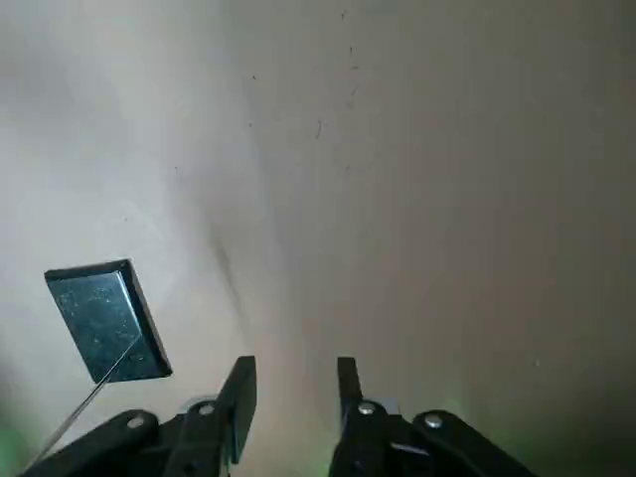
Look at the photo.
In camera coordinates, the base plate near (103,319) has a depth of 58.2cm.
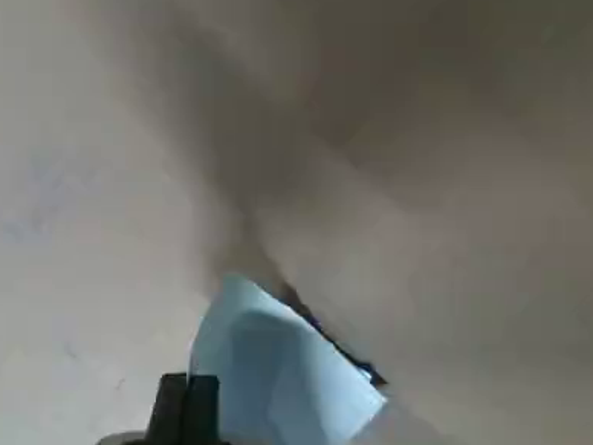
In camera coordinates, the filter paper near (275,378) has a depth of 17.6cm.
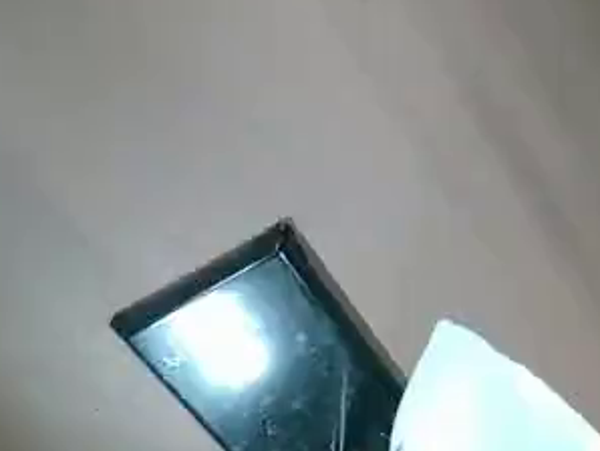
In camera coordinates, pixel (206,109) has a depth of 46.0cm.
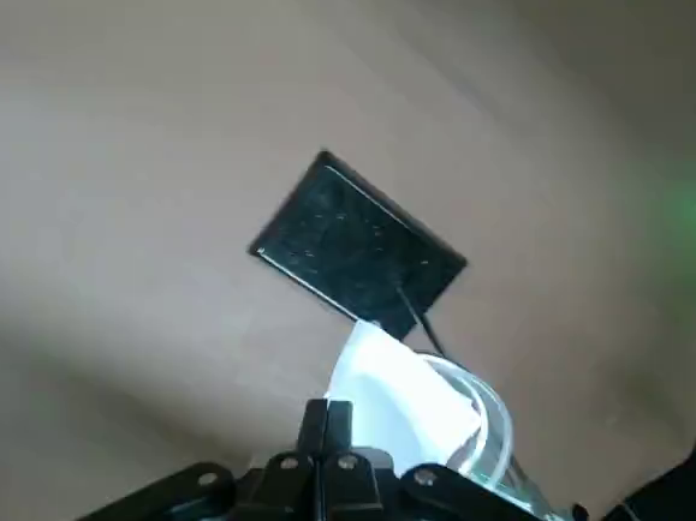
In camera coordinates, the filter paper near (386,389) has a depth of 16.9cm.
